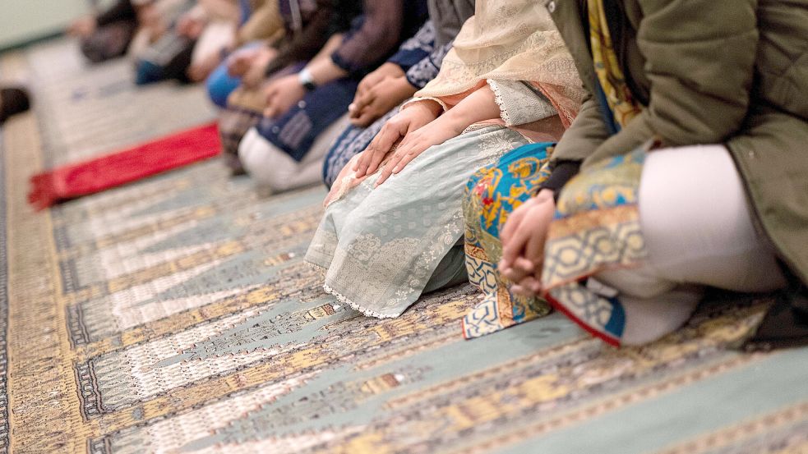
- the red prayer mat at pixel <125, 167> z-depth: 399 cm
